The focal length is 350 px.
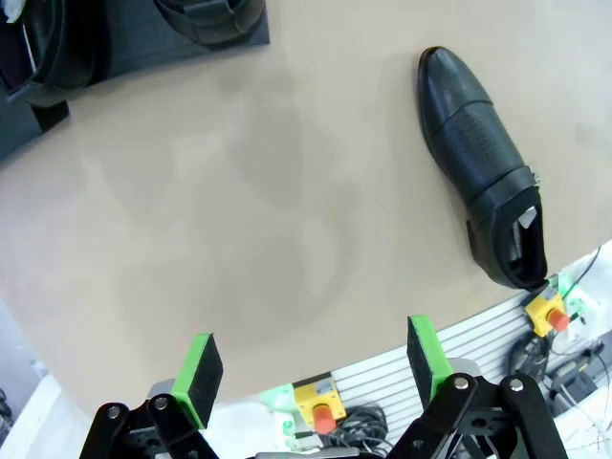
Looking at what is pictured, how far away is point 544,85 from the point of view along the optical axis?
339 mm

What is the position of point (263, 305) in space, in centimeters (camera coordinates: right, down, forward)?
(-5.1, 7.9, 38.5)

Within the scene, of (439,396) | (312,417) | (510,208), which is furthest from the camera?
(312,417)

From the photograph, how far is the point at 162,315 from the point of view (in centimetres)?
37.3

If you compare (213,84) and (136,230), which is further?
(136,230)

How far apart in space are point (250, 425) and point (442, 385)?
57.7cm

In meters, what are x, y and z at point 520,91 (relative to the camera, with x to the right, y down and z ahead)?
(0.256, -0.175, 0.339)

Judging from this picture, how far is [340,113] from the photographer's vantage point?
32.8cm

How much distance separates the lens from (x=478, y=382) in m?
0.09

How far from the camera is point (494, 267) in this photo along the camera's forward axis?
1.062 ft

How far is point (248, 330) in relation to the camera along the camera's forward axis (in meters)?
0.39

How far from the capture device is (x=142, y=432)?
8.6cm

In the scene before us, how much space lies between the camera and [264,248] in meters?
0.36

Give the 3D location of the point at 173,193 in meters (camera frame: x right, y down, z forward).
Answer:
(-0.136, -0.043, 0.331)

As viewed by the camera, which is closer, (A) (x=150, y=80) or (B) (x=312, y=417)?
(A) (x=150, y=80)

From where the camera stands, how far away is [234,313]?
383 mm

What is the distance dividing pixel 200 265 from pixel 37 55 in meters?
0.26

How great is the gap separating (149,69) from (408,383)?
2.249 feet

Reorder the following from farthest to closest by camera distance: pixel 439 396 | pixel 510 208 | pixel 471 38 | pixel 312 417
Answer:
pixel 312 417, pixel 471 38, pixel 510 208, pixel 439 396

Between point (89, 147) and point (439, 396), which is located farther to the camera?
point (89, 147)

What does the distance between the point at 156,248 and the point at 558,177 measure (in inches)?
20.28

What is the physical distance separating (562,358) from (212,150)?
3.075ft

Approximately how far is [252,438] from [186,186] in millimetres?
456
